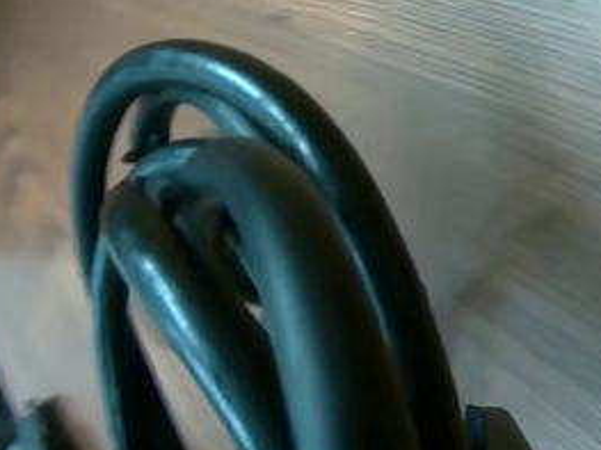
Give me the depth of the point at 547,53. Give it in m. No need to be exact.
0.26 m
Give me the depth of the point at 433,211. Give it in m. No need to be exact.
0.31 m
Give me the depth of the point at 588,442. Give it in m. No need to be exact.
0.24 m
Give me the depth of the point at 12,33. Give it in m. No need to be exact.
0.82 m
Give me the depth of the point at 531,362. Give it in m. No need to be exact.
0.26 m
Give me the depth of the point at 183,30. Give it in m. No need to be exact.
0.50 m
